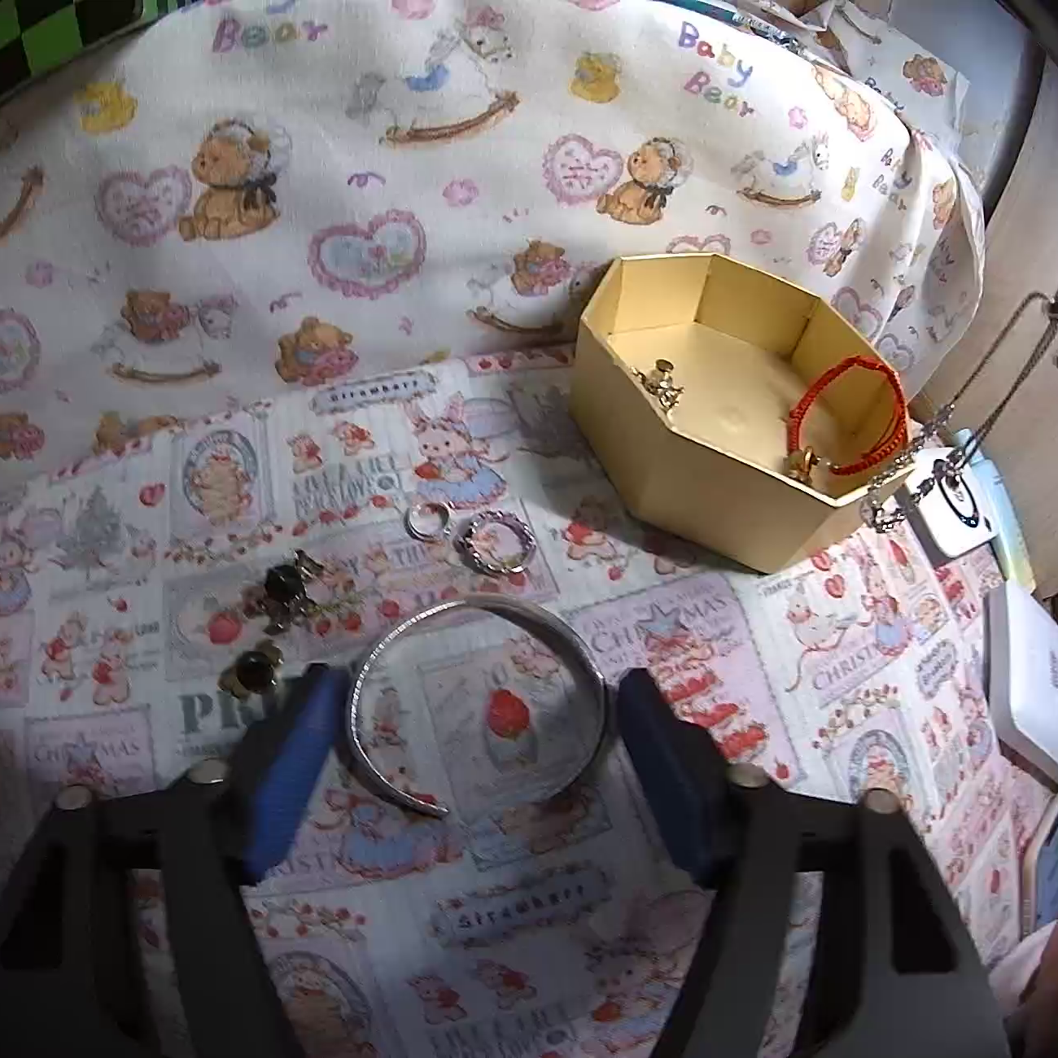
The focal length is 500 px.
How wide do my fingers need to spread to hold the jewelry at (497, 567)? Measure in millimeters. Approx. 21 mm
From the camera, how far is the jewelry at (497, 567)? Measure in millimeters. Approx. 141 mm
